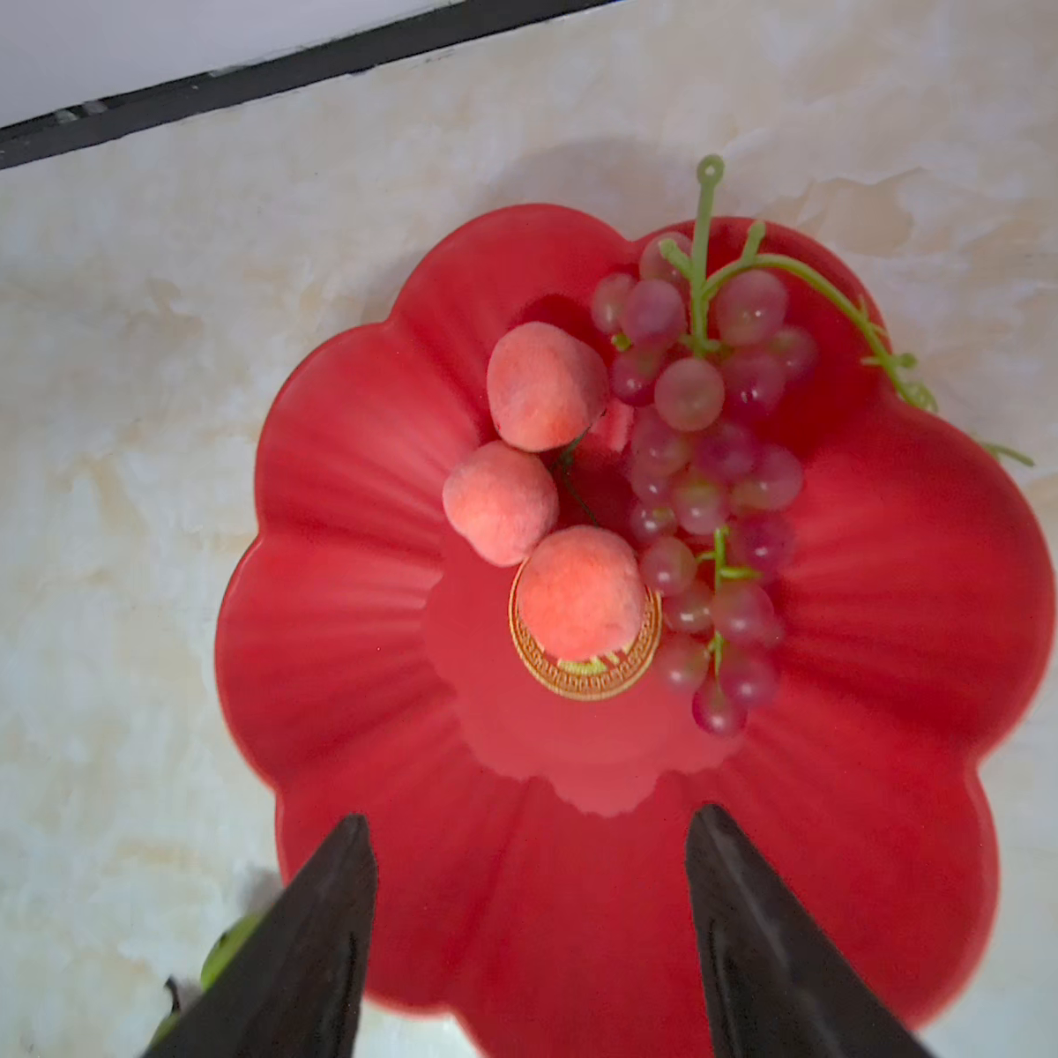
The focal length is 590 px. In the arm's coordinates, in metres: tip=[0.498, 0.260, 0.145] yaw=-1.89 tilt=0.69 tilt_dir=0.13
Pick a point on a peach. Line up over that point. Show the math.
Peach: pixel (545, 380)
Where the gripper would land: (649, 703)
Gap right in the image ≈ -0.022 m
Gap up in the image ≈ 0.101 m
Image right, in the arm's axes = (cos(yaw), sin(yaw)) = (cos(-1.89), sin(-1.89)) = (-0.314, -0.949)
Image up, in the arm's axes = (-sin(yaw), cos(yaw)) = (0.949, -0.314)
Move = gap right * image right + gap up * image up = -0.022 * (-0.314, -0.949) + 0.101 * (0.949, -0.314) = (0.103, -0.011) m
Target = tip + move = (0.498, 0.260) + (0.103, -0.011) = (0.601, 0.249) m
Length of the move = sqrt(0.103^2 + (-0.011)^2) = 0.104 m
Lined up before moving (within 0.02 m)? 0.104 >= 0.02, so no
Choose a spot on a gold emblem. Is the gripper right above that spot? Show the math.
Gold emblem: pixel (597, 677)
Where the gripper would land: (649, 703)
Gap right in the image ≈ -0.019 m
Gap up in the image ≈ 0.009 m
Image right, in the arm's axes = (cos(yaw), sin(yaw)) = (cos(-1.89), sin(-1.89)) = (-0.314, -0.949)
Image up, in the arm's axes = (-sin(yaw), cos(yaw)) = (0.949, -0.314)
Move = gap right * image right + gap up * image up = -0.019 * (-0.314, -0.949) + 0.009 * (0.949, -0.314) = (0.015, 0.015) m
Target = tip + move = (0.498, 0.260) + (0.015, 0.015) = (0.513, 0.275) m
Length of the move = sqrt(0.015^2 + 0.015^2) = 0.021 m
Lined up (within 0.02 m)? 0.021 >= 0.02, so no
